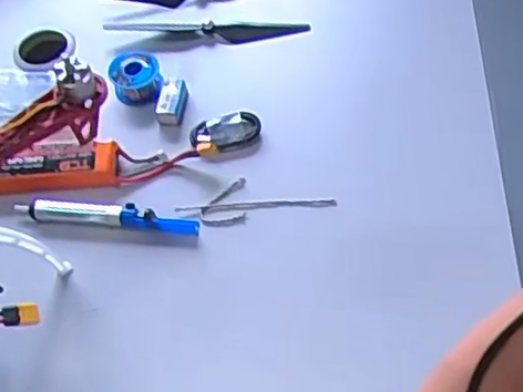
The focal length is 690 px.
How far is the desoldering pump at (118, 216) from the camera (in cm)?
68.2
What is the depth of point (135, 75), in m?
0.752
